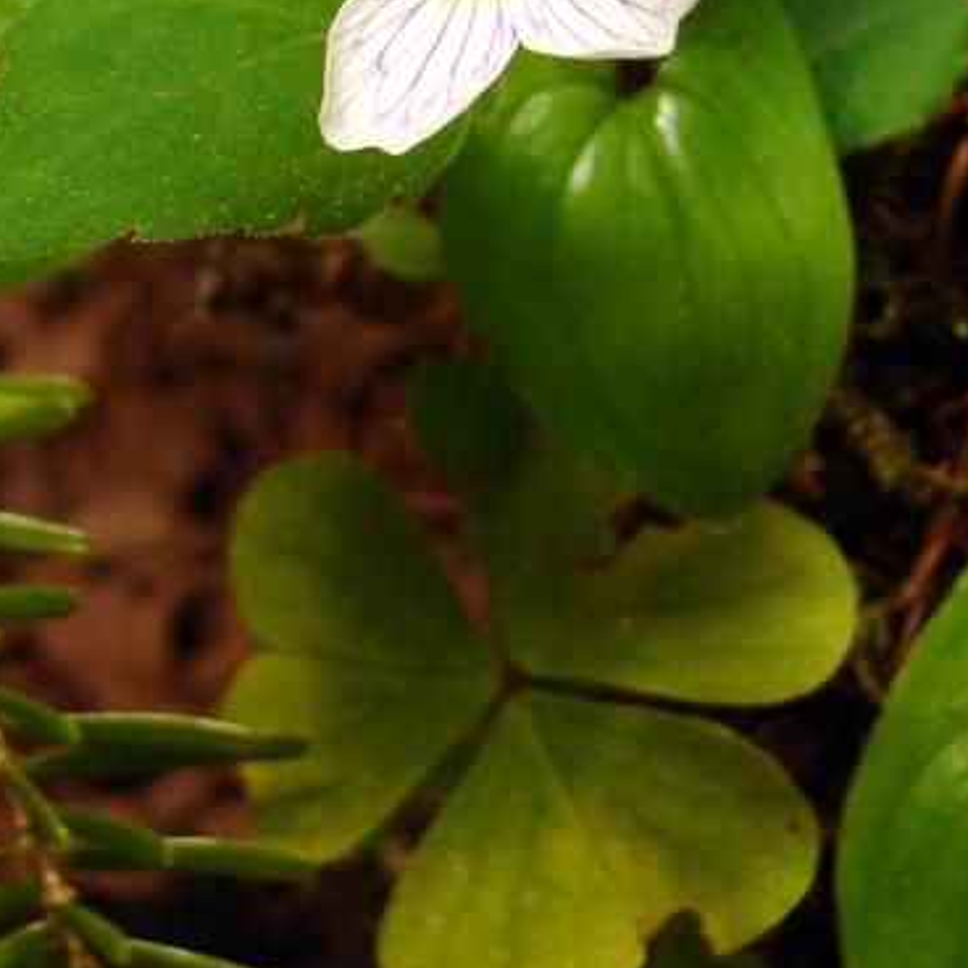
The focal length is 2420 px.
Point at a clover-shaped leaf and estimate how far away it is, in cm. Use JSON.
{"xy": [551, 740], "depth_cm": 11.7}
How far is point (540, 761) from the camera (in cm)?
11.7
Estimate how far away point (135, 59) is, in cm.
9.5
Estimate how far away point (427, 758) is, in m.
0.12
